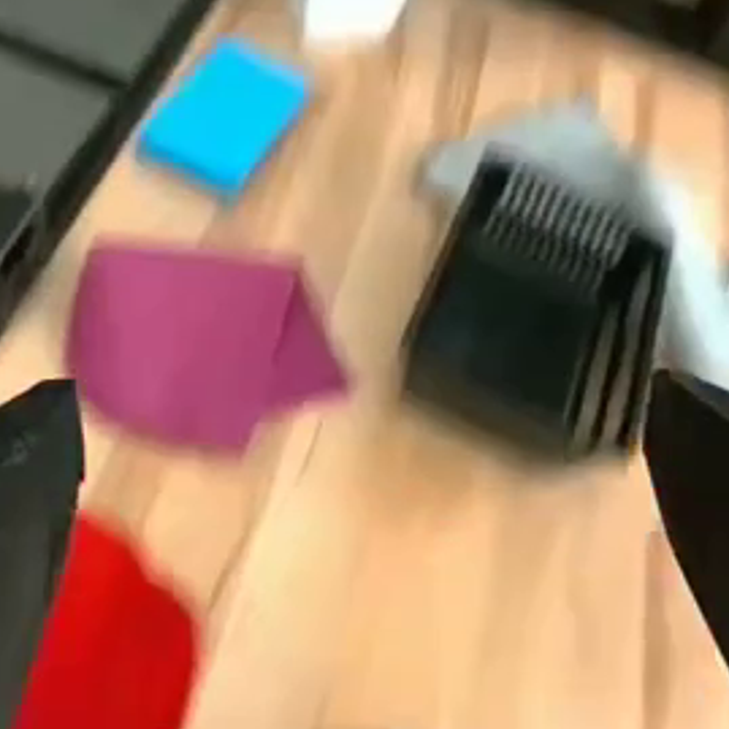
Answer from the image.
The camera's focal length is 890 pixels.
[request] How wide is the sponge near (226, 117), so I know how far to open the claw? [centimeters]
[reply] I'd estimate 6.8 cm.
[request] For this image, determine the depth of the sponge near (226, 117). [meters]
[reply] About 0.510 m from the camera.
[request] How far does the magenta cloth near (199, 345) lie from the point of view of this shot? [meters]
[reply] About 0.415 m from the camera.
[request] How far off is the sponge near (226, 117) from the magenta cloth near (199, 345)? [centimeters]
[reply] About 15.6 cm, straight-line.
